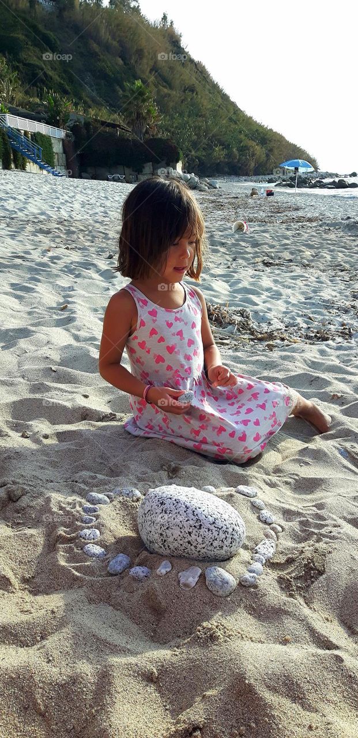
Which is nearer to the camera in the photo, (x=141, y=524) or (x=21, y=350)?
(x=141, y=524)

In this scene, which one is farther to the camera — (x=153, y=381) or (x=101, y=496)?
(x=153, y=381)

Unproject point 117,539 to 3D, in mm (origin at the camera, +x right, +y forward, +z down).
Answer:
(-218, 1942, 609)

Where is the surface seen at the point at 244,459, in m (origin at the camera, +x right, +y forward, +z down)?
(0.32, 2.63, 0.44)

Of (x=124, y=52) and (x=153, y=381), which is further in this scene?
(x=124, y=52)

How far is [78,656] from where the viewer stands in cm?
141

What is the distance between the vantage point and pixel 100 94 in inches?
2132

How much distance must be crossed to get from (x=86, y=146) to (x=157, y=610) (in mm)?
33897

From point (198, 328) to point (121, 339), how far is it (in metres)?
0.43

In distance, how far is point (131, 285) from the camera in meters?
2.63

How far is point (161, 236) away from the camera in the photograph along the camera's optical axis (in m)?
2.38

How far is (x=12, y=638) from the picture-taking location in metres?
1.48

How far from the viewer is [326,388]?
3.50 meters

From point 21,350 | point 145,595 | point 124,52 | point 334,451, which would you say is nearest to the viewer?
point 145,595

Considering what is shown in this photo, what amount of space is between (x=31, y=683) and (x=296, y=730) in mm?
638

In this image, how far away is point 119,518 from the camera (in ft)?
6.73

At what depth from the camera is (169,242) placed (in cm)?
239

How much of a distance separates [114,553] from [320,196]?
81.8 feet

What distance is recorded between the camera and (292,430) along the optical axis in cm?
306

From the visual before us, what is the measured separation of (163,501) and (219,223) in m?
10.3

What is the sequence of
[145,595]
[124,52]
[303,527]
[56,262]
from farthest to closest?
[124,52], [56,262], [303,527], [145,595]

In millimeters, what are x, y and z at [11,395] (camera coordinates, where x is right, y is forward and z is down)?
(-945, 3070, 148)

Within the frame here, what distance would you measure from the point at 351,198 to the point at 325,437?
22607 mm
